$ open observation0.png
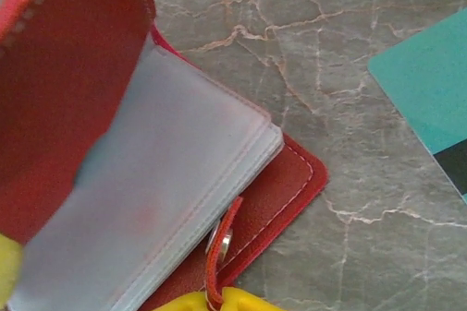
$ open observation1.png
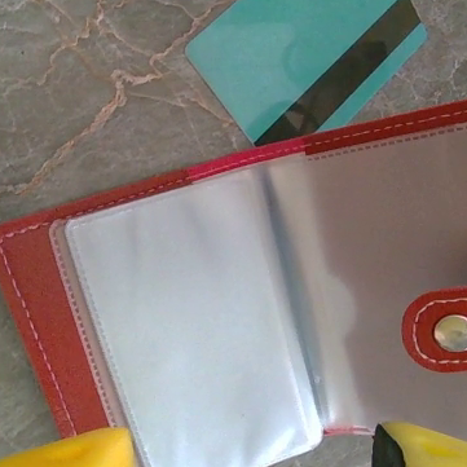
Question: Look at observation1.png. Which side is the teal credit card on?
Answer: right

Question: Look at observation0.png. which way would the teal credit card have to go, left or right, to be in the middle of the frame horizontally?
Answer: left

